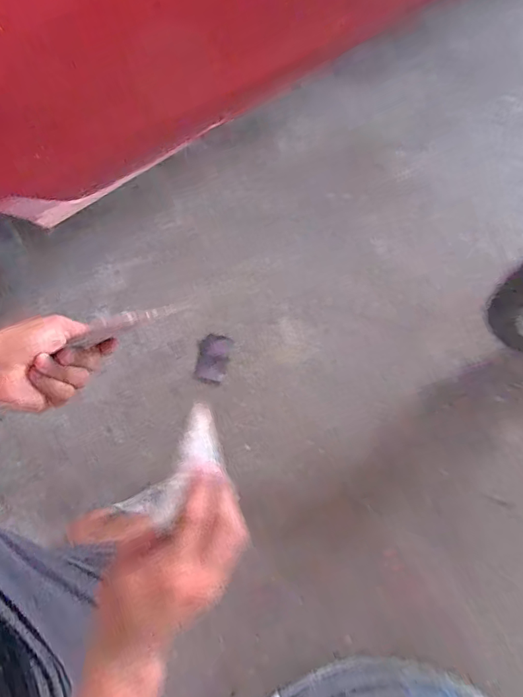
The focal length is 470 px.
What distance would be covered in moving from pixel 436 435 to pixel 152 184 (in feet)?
3.117

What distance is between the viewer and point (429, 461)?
3.865ft

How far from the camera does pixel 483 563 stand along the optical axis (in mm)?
1143

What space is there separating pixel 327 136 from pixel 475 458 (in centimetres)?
90.6

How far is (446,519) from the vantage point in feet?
3.674

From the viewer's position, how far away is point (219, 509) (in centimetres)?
35.0

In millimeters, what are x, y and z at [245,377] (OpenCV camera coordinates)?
(-51, 70, 1212)

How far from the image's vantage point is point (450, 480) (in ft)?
3.804

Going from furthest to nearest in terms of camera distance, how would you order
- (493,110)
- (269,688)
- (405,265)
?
(493,110) > (405,265) > (269,688)

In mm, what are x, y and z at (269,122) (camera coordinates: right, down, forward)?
(11, -617, 1270)

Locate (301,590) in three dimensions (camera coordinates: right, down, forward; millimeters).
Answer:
(81, 552, 1113)

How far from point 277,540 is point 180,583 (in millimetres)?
878

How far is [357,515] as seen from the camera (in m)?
1.153

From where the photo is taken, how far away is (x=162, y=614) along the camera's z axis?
0.341 m

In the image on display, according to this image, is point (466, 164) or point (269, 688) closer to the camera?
point (269, 688)

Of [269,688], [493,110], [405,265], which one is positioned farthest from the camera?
[493,110]

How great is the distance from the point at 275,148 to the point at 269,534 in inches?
39.29

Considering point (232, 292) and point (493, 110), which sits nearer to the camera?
point (232, 292)

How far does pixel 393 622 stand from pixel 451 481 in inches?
13.32

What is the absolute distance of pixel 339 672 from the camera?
3.466ft

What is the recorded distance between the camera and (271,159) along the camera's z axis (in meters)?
1.272

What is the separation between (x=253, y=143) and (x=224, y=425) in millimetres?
757
